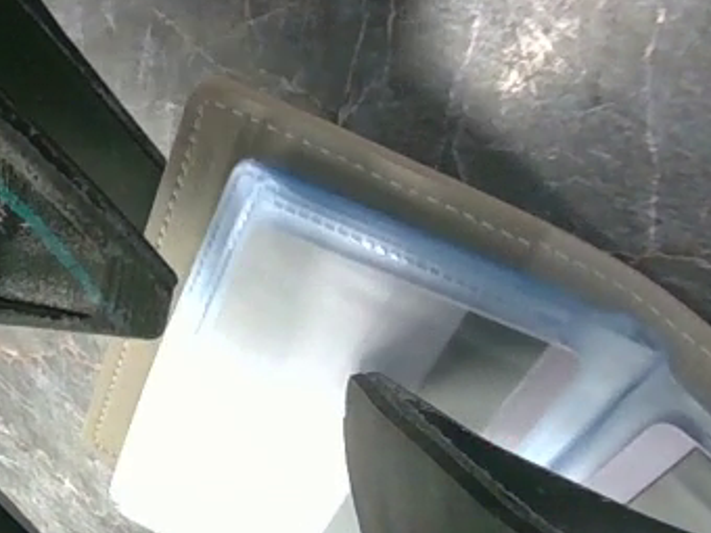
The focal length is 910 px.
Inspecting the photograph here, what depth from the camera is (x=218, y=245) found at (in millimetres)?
150

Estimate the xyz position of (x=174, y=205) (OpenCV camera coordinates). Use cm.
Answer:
(-3.2, -1.1, 15.9)

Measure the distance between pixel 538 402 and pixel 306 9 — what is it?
0.078 m

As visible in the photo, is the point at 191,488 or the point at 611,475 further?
the point at 191,488

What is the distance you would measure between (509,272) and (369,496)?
3.9 cm

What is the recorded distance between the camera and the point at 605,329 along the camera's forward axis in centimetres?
13.9

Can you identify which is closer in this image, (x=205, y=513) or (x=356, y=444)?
(x=356, y=444)

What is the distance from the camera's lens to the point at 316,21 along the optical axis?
164 mm

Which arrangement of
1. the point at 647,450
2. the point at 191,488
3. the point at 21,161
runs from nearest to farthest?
1. the point at 21,161
2. the point at 647,450
3. the point at 191,488

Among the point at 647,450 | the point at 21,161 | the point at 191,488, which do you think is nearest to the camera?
the point at 21,161

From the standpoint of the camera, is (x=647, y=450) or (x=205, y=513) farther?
(x=205, y=513)

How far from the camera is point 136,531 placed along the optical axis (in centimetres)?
26.1

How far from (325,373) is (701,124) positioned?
2.62 inches

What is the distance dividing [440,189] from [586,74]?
2.6 centimetres

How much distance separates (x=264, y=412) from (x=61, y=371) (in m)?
0.115

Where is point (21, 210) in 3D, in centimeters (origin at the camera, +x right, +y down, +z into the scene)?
(-5.0, -0.9, 12.9)

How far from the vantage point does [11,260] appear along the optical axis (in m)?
0.135

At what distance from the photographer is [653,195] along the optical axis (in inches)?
5.62

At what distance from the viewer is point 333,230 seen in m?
0.139

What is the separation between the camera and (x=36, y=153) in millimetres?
124

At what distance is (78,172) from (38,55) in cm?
2.7

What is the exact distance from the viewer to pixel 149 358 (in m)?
0.178

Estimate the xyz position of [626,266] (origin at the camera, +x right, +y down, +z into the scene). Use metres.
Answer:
(0.039, 0.000, 0.148)
